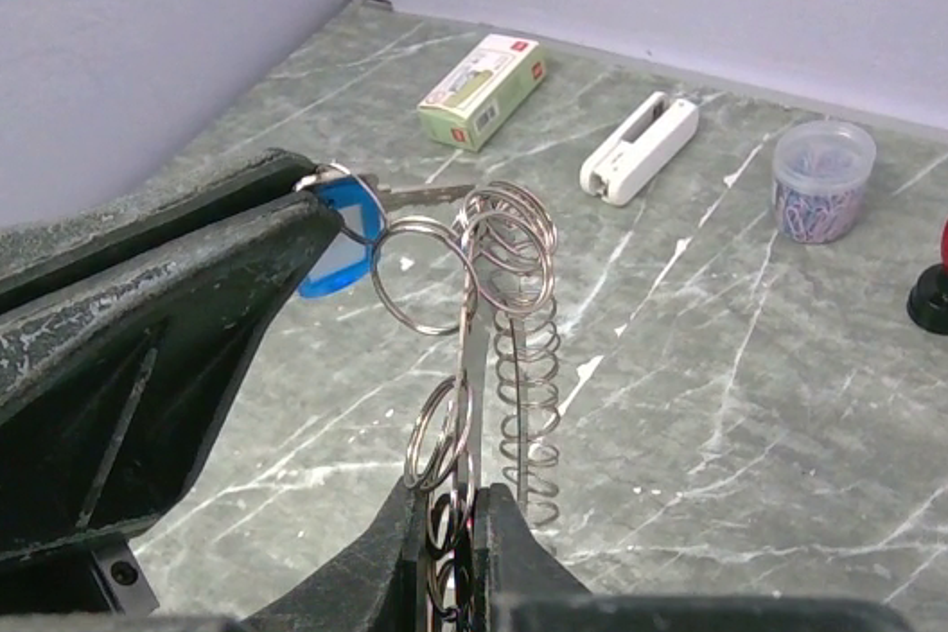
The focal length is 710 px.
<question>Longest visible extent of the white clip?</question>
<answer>10.3 cm</answer>
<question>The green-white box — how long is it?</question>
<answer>11.9 cm</answer>
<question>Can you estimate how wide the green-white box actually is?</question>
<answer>6.2 cm</answer>
